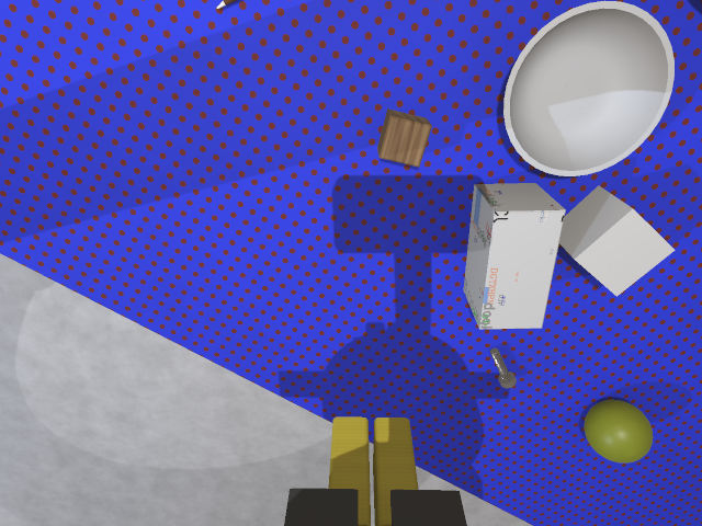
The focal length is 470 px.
Q: How far does the camera sit from the box at column 511, row 254 in millimeters? Number only.
A: 245
Q: Work out how far the bolt at column 505, row 375 is from the camera's viewpoint. Report lengths in millimeters. Number only.
A: 329
Q: Camera-to-bowl at column 589, row 88 range in millimeters? Number only.
A: 245
Q: Quick check: how far is the ball at column 618, row 431 from the bolt at column 505, row 375 in millimeters? Number only.
A: 82
Q: What's the as-the-crow-flies distance from the box at column 511, row 254 to the bowl at column 589, row 88 in millimeters? Number only.
A: 96
Q: Which is at a greater distance from the camera, the ball at column 618, row 431 or the cube at column 404, row 138?
A: ball
Q: Measure the cube at column 404, row 138 to the spot at column 606, row 353, straight line. Report lengths in millimeters. Number only.
A: 219
Q: Estimate depth: the spot at column 394, row 47. Report lengths in millimeters. Number only.
A: 240
